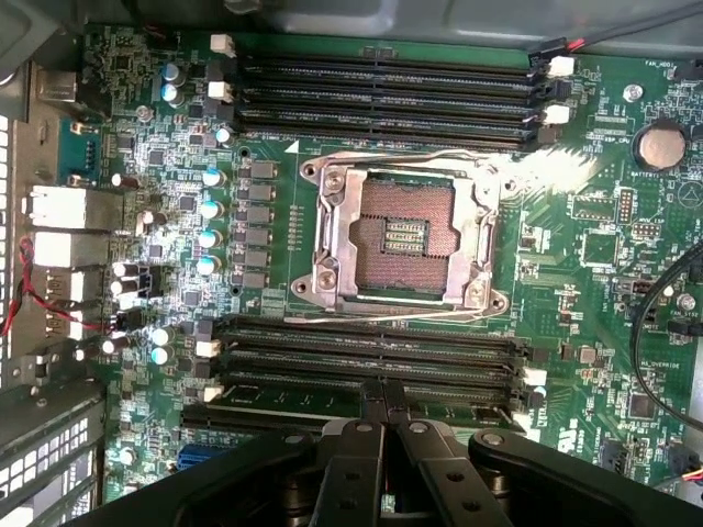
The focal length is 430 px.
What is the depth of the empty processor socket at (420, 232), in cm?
19.8
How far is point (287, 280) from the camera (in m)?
0.208
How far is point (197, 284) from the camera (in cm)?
21.0
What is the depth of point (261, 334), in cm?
20.9
